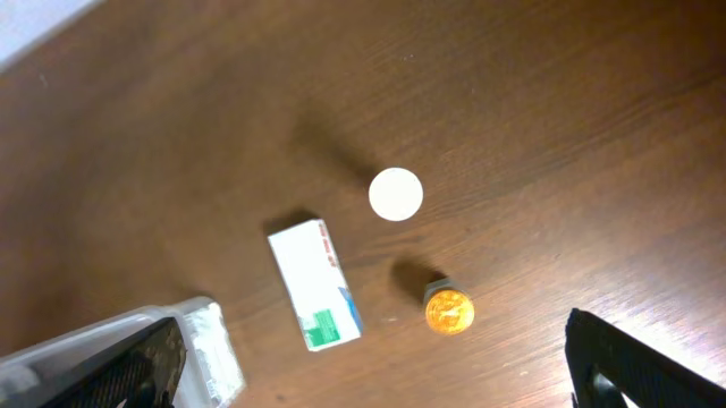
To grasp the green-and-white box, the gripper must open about 5.4 cm.
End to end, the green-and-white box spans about 12.0 cm.
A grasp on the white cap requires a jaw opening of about 3.5 cm.
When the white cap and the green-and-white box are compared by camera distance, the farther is the green-and-white box.
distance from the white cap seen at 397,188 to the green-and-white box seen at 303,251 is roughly 15.3 cm
